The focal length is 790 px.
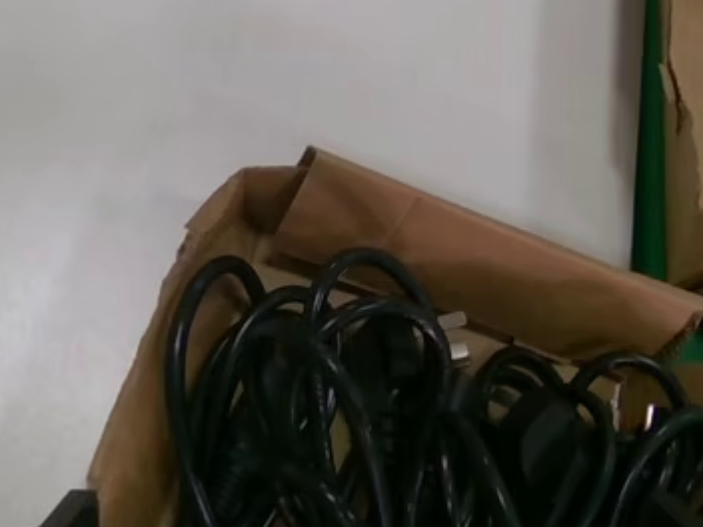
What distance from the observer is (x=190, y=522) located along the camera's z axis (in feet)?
0.880

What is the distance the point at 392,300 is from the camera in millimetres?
296

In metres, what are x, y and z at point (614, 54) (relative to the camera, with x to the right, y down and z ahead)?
(0.146, -0.116, 0.433)

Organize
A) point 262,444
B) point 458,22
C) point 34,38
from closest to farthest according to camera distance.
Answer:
point 262,444
point 34,38
point 458,22

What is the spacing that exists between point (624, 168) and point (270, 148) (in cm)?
18.6

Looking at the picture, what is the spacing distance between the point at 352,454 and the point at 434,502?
34 millimetres

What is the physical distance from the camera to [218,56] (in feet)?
1.170

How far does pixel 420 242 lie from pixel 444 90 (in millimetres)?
113

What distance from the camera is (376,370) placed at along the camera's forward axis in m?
0.308

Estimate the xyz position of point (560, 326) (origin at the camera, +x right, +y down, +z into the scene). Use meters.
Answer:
(0.088, 0.026, 0.339)

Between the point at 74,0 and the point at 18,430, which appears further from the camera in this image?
the point at 74,0

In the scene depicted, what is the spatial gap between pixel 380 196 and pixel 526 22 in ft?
0.609

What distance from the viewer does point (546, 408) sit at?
296 mm

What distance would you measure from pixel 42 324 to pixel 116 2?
0.506ft

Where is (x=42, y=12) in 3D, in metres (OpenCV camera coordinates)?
(-0.139, -0.113, 0.336)

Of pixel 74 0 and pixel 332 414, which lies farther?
pixel 74 0

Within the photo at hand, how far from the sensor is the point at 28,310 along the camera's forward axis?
296 mm

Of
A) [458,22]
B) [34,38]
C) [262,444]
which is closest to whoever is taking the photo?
[262,444]

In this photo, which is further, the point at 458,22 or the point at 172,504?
the point at 458,22

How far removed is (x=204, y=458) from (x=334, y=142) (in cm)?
15.6

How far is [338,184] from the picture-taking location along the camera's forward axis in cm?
29.3

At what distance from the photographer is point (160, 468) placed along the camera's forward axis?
0.908ft

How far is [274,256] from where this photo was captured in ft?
1.069
